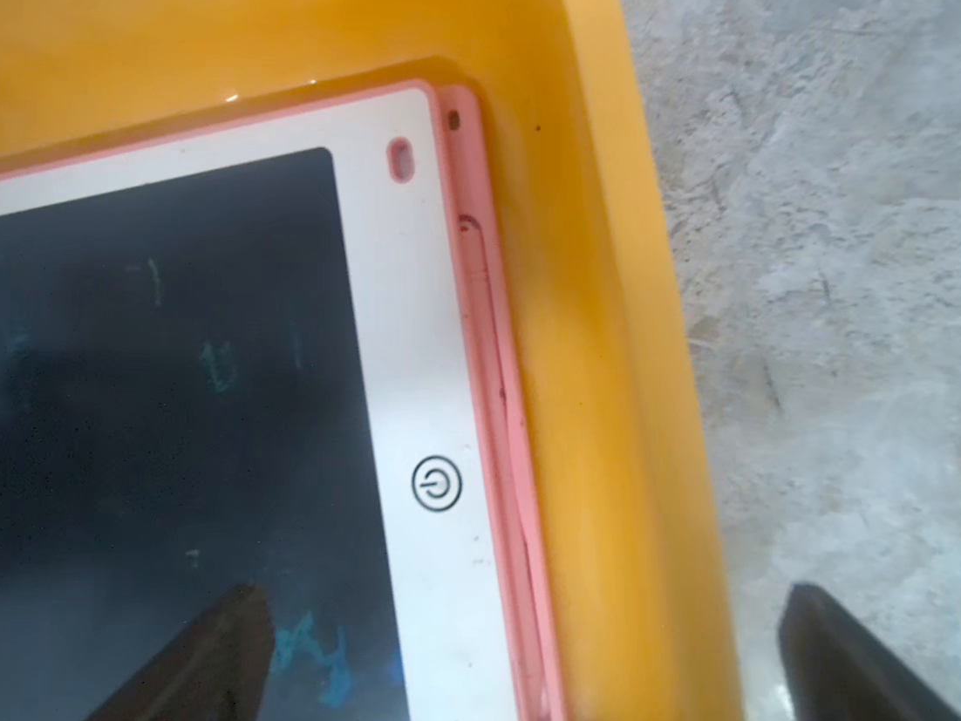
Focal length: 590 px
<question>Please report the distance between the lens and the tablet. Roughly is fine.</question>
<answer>6 in</answer>
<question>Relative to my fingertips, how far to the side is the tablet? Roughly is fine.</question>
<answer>left by 4 in</answer>
